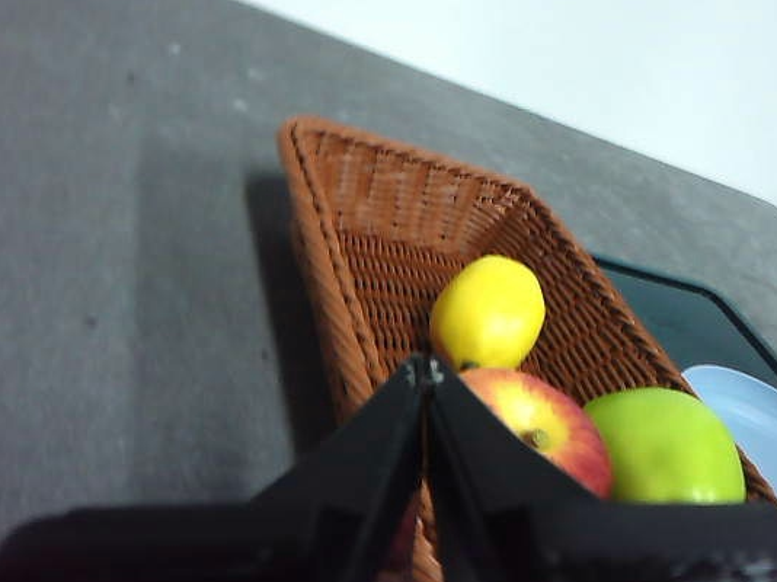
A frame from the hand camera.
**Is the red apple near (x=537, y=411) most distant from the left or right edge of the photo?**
left

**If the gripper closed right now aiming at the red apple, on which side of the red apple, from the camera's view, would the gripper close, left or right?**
left

